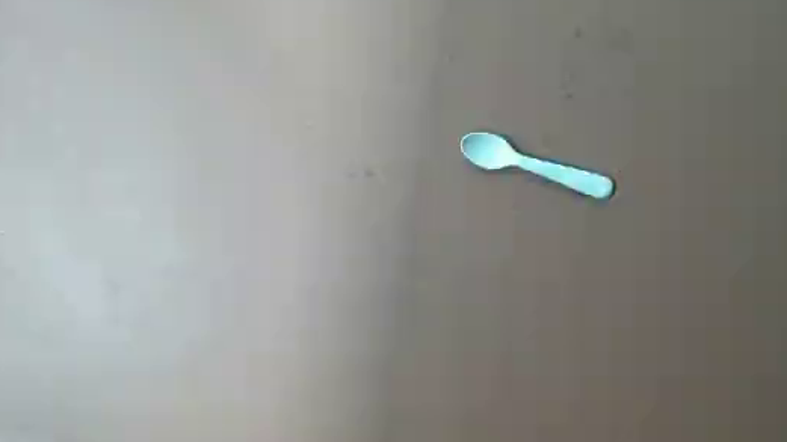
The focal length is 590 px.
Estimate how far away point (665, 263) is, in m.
0.602
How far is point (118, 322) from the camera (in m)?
0.631
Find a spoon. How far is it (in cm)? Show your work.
Position in the image: (488, 151)
Endpoints: (461, 140), (608, 197)
Size in the image = √((608 - 461)² + (197 - 140)²) = 158 px
Actual size ≈ 15.8 cm
Depth = focal length × actual size / size in the image = 590 × 15.8 / 158 = 59.0 cm
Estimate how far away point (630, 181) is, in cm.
58.5
